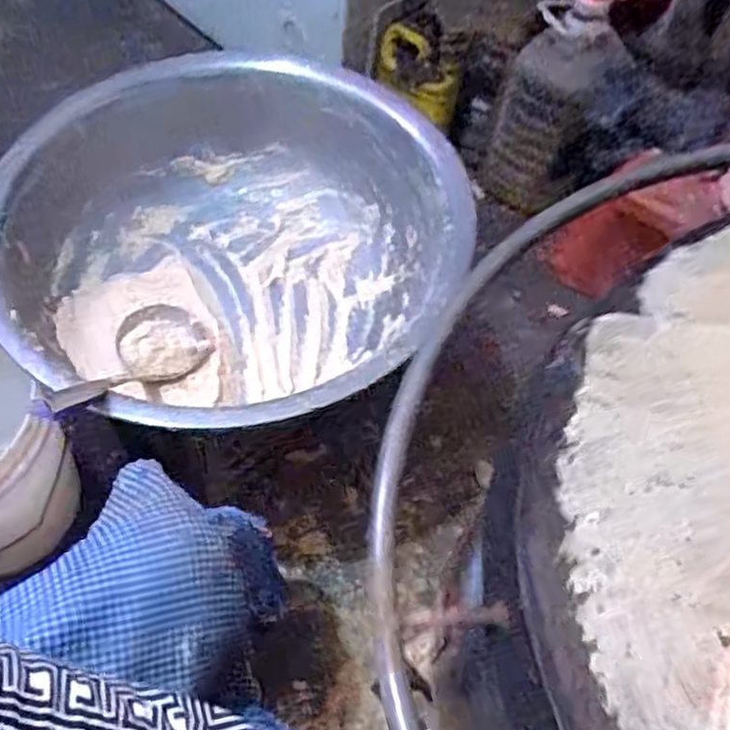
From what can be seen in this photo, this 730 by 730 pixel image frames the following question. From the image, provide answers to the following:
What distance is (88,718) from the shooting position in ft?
0.941

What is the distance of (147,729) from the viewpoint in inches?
11.92

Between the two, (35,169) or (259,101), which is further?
(259,101)

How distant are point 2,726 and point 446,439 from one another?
1.124 ft

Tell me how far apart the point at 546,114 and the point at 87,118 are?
70.1 cm

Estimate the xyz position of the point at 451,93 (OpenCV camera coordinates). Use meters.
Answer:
(0.117, -0.419, 1.288)

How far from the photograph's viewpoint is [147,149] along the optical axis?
94.1 cm

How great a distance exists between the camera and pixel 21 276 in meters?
0.785

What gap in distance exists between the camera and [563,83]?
4.011 feet

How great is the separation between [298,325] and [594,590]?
531 millimetres

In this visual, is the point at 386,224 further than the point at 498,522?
Yes

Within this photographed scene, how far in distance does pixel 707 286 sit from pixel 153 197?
66.7 cm

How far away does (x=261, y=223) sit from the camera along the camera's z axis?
98.4 cm

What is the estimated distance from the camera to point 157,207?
3.159 ft

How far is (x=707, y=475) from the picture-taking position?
0.499 meters

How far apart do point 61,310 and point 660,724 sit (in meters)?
0.733

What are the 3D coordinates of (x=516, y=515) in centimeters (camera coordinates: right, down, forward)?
(9.1, 9.9, 47.2)

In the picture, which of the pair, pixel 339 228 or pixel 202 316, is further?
pixel 339 228

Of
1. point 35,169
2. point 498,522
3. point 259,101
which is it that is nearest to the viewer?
point 498,522

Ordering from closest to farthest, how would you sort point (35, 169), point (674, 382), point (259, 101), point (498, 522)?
1. point (498, 522)
2. point (674, 382)
3. point (35, 169)
4. point (259, 101)

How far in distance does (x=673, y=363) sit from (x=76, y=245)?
2.268ft

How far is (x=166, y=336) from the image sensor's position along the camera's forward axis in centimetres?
82.5

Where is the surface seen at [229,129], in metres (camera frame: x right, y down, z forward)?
(-0.184, -0.294, 0.964)
